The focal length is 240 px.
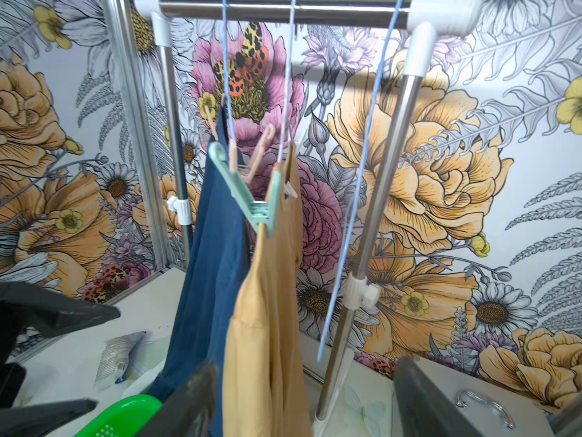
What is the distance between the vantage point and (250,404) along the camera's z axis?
0.592ft

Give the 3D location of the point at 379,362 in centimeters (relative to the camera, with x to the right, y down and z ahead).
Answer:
(24.7, 37.3, 65.2)

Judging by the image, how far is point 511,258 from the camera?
0.423 m

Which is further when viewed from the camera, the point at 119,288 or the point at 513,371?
the point at 119,288

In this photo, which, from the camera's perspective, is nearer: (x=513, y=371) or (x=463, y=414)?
(x=463, y=414)

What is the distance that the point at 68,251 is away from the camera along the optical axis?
27.26 inches

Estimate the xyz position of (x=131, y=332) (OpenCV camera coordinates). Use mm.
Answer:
(-433, 292, 687)

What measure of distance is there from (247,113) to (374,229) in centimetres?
42.7

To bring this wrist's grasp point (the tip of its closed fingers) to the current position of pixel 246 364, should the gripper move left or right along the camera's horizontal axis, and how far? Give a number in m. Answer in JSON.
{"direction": "left", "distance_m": 0.038}

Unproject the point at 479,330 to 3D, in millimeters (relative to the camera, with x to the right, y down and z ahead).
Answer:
(408, 225, 494)

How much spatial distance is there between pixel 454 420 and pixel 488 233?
0.492 m

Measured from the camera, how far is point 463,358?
532 mm

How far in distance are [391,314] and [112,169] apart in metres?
0.845

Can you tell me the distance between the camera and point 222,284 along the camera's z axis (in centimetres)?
23.9

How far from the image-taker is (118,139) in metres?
0.722

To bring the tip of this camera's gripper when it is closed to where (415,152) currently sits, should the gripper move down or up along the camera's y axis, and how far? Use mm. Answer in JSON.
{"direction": "up", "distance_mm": 168}

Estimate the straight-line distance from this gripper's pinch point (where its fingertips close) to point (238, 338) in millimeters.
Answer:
91

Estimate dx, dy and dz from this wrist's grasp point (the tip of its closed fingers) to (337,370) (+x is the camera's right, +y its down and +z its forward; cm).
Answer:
(7.7, 19.9, 33.0)

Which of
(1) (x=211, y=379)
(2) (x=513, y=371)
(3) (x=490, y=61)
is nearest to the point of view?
(1) (x=211, y=379)

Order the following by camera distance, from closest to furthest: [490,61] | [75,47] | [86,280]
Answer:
[490,61], [75,47], [86,280]

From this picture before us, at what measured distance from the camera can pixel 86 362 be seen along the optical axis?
0.611 metres

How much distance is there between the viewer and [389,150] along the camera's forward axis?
0.260m

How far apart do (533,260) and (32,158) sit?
1.040 m

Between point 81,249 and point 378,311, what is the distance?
825mm

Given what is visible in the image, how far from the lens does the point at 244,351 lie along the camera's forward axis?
0.171 m

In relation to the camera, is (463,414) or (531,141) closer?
(531,141)

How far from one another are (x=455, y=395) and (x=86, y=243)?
0.977 meters
